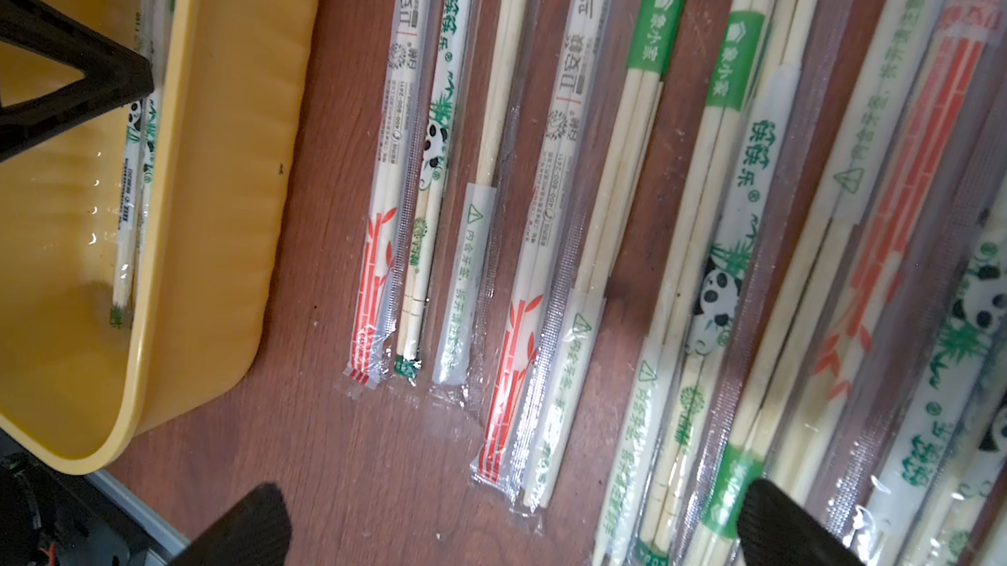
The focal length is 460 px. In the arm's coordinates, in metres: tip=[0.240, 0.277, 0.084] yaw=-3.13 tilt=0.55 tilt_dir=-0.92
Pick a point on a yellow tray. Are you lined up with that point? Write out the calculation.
Yellow tray: pixel (76, 382)
Where the gripper would land: (595, 396)
Offset right in the picture ≈ -0.248 m
Offset up in the picture ≈ -0.015 m, ignoring height (the point only appears above the landing spot because of the viewpoint)
Picture right, in the arm's axes = (cos(yaw), sin(yaw)) = (cos(-3.13), sin(-3.13)) = (-1.000, -0.012)
Picture up, in the arm's axes = (-sin(yaw), cos(yaw)) = (0.012, -1.000)
Move = offset right × picture right + offset up × picture up = -0.248 × (-1.000, -0.012) + (-0.015) × (0.012, -1.000) = (0.248, 0.018) m
New position = tip + move = (0.240, 0.277) + (0.248, 0.018) = (0.488, 0.295) m
Length of the move = √(0.248² + 0.018²) = 0.249 m
Lined up (within 0.02 m)? 0.249 ≥ 0.02, so no
